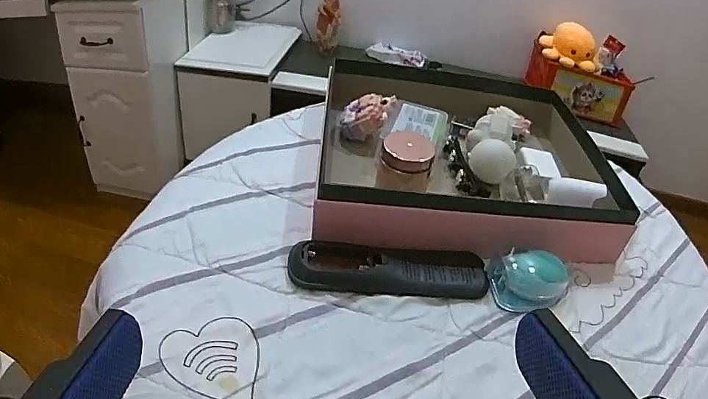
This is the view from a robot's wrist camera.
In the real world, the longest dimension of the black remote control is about 0.152m.
